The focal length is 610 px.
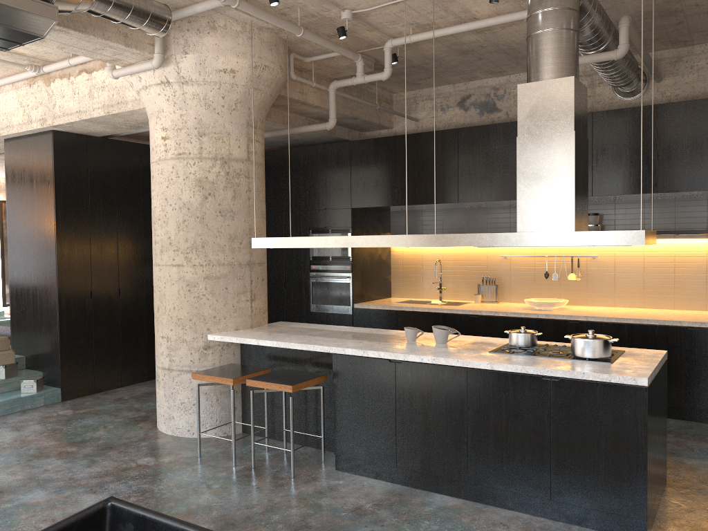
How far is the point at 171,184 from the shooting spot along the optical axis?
5.49m

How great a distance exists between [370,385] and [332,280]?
359 centimetres

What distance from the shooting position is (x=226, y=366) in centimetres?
521

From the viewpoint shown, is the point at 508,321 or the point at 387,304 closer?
the point at 508,321

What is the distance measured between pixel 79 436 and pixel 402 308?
376 cm

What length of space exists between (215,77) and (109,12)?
125 centimetres

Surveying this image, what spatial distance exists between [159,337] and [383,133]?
4.49 meters

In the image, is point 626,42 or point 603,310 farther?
point 603,310

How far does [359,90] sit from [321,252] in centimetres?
212

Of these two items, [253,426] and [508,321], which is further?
[508,321]

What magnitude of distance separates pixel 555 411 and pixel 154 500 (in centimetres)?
273

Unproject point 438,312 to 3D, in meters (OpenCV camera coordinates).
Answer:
(0.99, 0.56, 7.20)

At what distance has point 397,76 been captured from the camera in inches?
301

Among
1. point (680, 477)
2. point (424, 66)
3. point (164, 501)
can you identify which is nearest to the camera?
point (164, 501)

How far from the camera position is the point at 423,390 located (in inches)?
167

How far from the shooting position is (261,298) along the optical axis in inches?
230

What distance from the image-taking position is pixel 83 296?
7.06 meters

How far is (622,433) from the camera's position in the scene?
3.55m

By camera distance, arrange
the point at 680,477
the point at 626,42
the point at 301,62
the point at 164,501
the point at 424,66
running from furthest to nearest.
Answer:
the point at 424,66 > the point at 301,62 > the point at 626,42 > the point at 680,477 > the point at 164,501

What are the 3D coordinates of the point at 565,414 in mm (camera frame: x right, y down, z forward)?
(1285, 906, 3729)

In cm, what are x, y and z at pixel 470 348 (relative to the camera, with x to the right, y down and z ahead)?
(86, 61, 452)

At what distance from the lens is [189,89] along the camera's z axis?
5334mm

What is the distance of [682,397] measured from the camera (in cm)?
584
